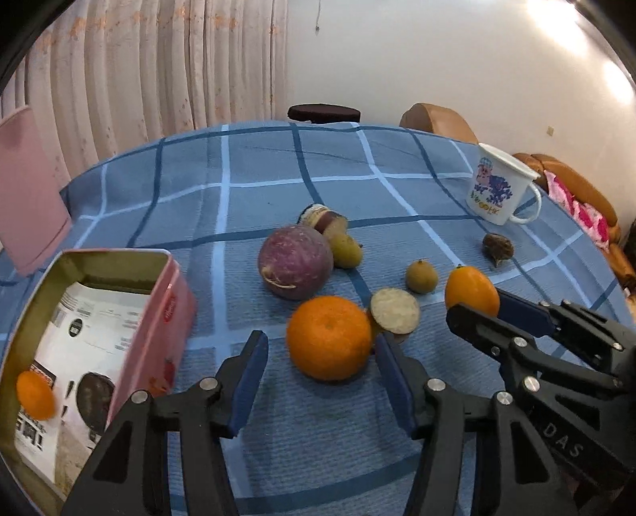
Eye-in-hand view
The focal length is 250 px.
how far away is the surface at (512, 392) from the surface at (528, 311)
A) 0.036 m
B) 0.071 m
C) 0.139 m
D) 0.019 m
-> B
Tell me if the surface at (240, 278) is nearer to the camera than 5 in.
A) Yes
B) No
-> B
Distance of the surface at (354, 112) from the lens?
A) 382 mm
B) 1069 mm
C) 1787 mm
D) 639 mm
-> C
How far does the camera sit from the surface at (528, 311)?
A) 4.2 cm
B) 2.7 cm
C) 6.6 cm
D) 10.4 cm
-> D
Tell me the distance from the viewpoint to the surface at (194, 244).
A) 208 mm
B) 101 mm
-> A
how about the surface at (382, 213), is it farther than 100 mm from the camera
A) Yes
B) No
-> A
